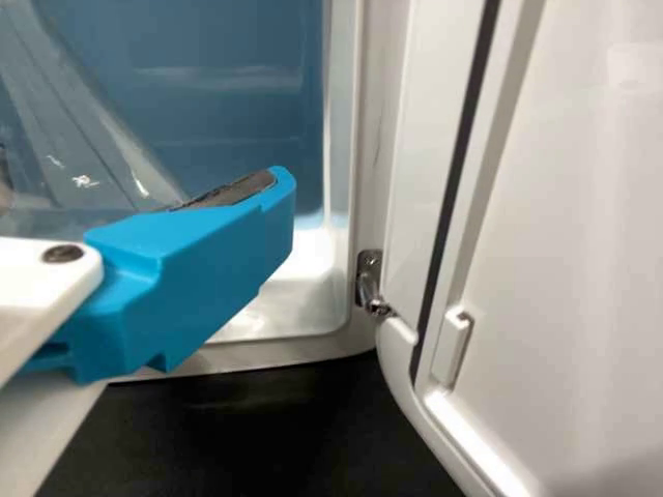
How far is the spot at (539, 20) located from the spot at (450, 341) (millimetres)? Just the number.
101

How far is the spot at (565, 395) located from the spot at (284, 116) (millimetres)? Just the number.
293

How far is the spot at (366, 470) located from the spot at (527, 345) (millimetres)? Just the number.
103

